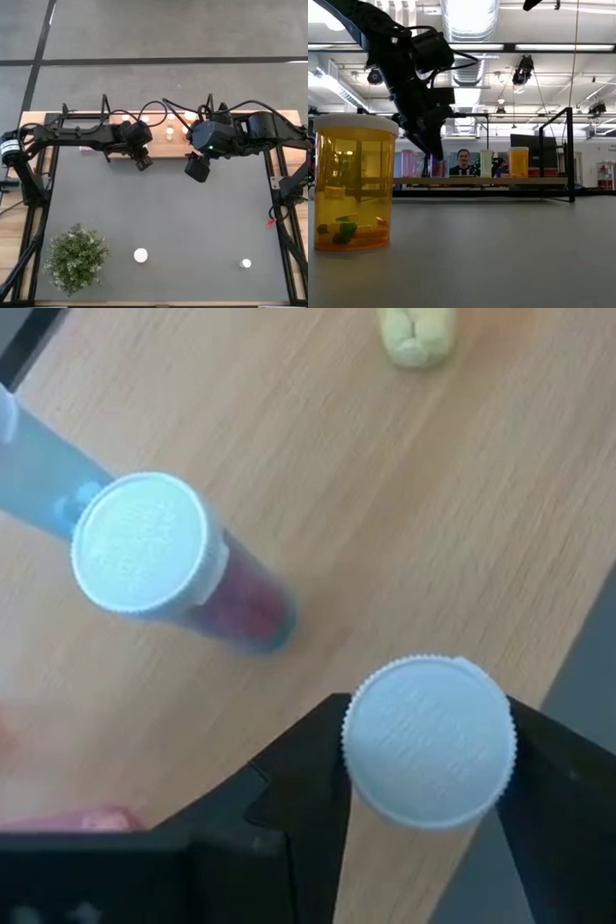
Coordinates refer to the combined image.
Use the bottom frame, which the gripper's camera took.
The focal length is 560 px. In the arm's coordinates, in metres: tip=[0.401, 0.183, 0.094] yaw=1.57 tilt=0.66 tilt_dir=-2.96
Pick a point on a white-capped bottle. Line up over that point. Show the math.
White-capped bottle: pixel (428, 740)
Where the gripper would land: (422, 718)
Gap right in the image ≈ 0.002 m
Gap up in the image ≈ -0.006 m
Image right, in the arm's axes = (cos(yaw), sin(yaw)) = (cos(1.57), sin(1.57)) = (0.001, 1.000)
Image up, in the arm's axes = (-sin(yaw), cos(yaw)) = (-1.000, 0.001)
Move = gap right · image right + gap up · image up = 0.002 · (0.001, 1.000) + (-0.006) · (-1.000, 0.001) = (0.006, 0.002) m
New position = tip + move = (0.401, 0.183) + (0.006, 0.002) = (0.407, 0.185) m
Distance to move = √(0.006² + 0.002²) = 0.006 m
Already lined up (within 0.02 m)? 0.006 < 0.02, so yes
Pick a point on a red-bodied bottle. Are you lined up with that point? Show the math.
Red-bodied bottle: pixel (154, 556)
Where the gripper would land: (422, 718)
Gap right in the image ≈ -0.044 m
Gap up in the image ≈ 0.026 m
Image right, in the arm's axes = (cos(yaw), sin(yaw)) = (cos(1.57), sin(1.57)) = (0.001, 1.000)
Image up, in the arm's axes = (-sin(yaw), cos(yaw)) = (-1.000, 0.001)
Move = gap right · image right + gap up · image up = -0.044 · (0.001, 1.000) + 0.026 · (-1.000, 0.001) = (-0.026, -0.044) m
New position = tip + move = (0.401, 0.183) + (-0.026, -0.044) = (0.375, 0.139) m
Distance to move = √((-0.026)² + (-0.044)²) = 0.051 m
Lined up (within 0.02 m)? 0.051 ≥ 0.02, so no
